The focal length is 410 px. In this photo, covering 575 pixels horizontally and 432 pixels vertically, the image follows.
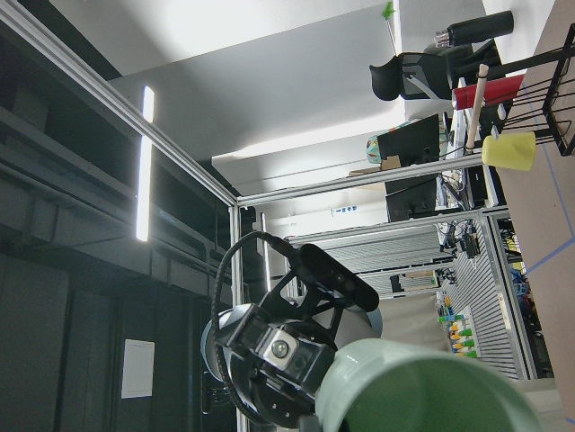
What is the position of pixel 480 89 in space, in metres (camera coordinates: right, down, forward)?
(0.342, -0.222, 0.735)

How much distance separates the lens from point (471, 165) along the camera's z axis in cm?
139.6

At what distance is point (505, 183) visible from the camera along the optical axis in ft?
4.28

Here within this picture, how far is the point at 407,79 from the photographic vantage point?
119.17 inches

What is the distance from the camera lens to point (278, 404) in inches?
11.92

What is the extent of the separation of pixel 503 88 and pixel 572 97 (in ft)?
1.45

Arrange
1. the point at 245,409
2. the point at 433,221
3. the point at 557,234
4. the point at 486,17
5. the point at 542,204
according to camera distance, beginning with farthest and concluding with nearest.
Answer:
the point at 433,221
the point at 486,17
the point at 542,204
the point at 557,234
the point at 245,409

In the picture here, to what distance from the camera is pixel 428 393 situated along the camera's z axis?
22.3cm

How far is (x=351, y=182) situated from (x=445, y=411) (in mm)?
1301

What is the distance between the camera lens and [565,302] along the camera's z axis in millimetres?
989

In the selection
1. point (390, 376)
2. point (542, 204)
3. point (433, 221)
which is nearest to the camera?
point (390, 376)

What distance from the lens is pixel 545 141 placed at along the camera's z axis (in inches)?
34.41

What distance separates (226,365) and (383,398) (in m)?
0.15

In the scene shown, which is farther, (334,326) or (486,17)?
(486,17)

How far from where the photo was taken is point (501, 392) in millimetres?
172

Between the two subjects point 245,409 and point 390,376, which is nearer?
point 390,376

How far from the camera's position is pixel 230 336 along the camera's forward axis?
0.26 m

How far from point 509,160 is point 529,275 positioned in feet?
1.92

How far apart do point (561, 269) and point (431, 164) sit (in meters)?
0.55

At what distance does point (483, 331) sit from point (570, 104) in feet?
5.75

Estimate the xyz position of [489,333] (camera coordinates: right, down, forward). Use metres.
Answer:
(1.028, 0.606, 2.111)

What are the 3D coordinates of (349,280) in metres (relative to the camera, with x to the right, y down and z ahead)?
(0.053, 0.057, 0.358)

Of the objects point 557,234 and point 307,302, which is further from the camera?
point 557,234
